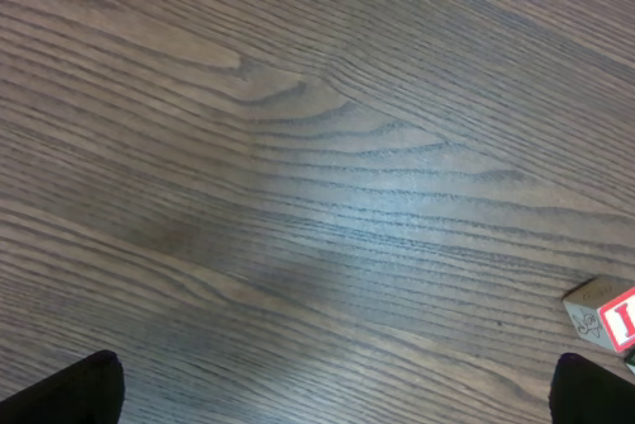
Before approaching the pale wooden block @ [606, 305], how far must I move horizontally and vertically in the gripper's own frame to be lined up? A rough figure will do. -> Right 0.16 m; down 0.07 m
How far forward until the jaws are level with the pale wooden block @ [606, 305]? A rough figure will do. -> Approximately 0.12 m
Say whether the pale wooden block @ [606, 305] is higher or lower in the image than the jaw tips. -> Higher
